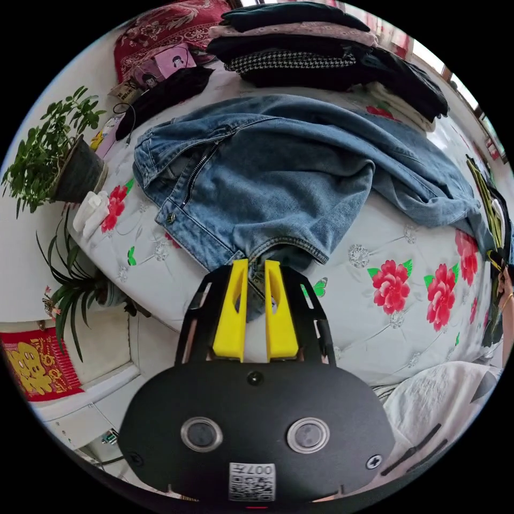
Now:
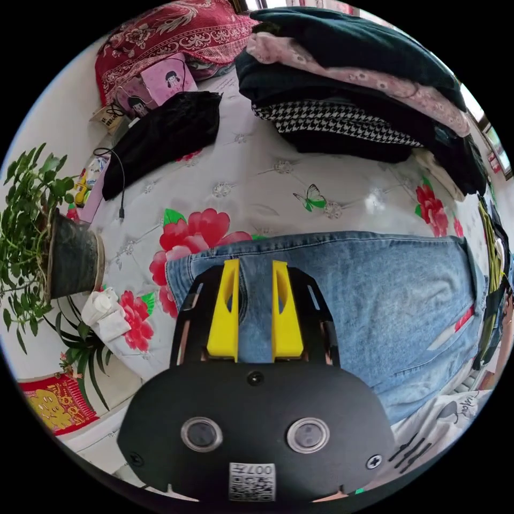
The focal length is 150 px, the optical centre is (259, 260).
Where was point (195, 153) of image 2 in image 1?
[187, 99]
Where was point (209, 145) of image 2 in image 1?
[198, 94]
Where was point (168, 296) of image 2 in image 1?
hidden
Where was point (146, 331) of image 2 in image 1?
[120, 209]
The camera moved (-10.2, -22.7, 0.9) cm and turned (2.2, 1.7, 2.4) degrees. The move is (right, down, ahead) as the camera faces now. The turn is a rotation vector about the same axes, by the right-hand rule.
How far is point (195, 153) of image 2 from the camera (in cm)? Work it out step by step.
Match in image 1: (187, 99)
Lens distortion: too large to triangulate
Estimated depth ≈ 24.9 cm
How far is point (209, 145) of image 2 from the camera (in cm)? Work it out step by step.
Match in image 1: (198, 94)
Lens distortion: too large to triangulate
Estimated depth ≈ 24.8 cm
